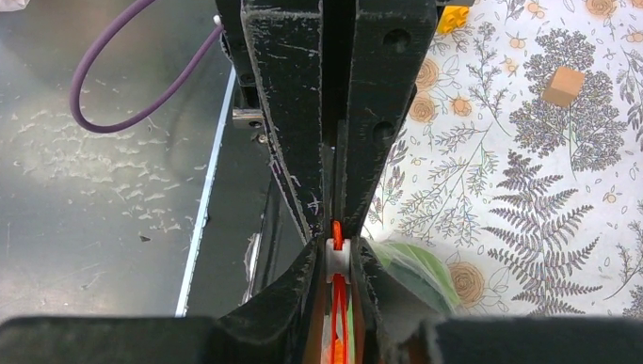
closer: point 459,283 or point 286,335: Point 286,335.
Distance (point 78,209, point 288,150): 38.3 centimeters.
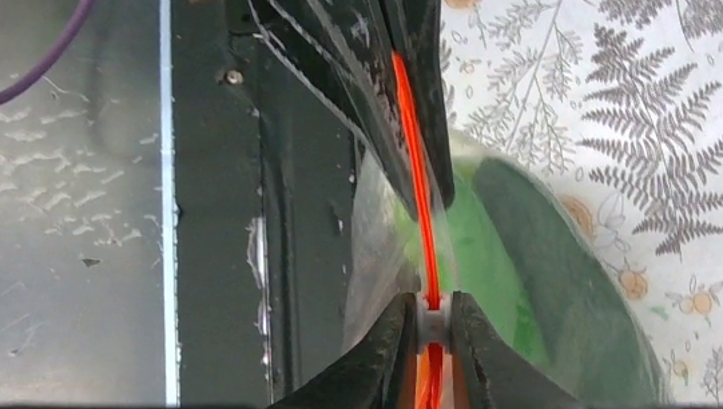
closer: point 487,380 or point 293,170: Point 487,380.
Distance (point 312,47, point 487,380): 12.1 centimeters.
